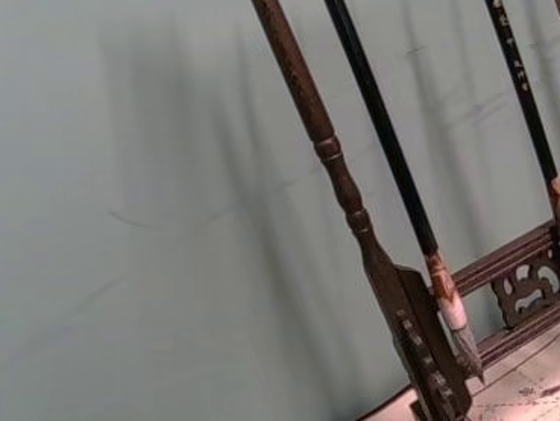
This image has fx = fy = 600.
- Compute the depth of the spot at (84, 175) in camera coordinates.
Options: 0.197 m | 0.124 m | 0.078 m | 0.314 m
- 0.314 m
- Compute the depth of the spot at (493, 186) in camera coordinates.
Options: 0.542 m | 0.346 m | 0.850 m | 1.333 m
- 0.346 m
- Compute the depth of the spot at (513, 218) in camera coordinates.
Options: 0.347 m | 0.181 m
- 0.347 m
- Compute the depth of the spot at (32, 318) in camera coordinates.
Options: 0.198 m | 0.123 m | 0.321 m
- 0.321 m
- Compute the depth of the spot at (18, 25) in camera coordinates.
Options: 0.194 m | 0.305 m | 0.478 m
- 0.305 m
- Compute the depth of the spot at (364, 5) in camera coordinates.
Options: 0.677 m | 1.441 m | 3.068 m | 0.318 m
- 0.318 m
